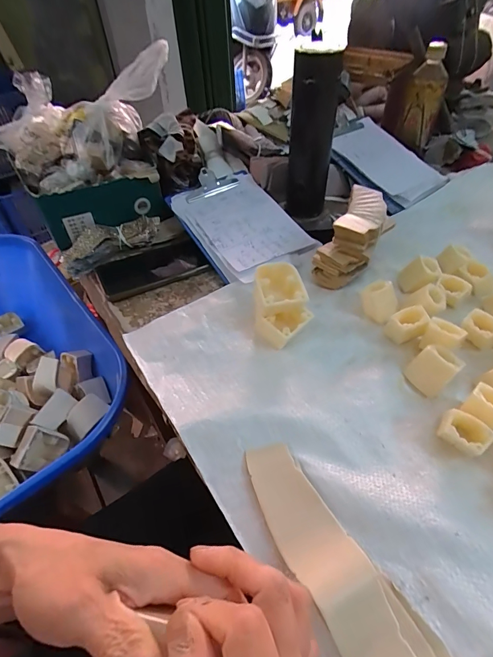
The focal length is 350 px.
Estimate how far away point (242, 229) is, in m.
0.522
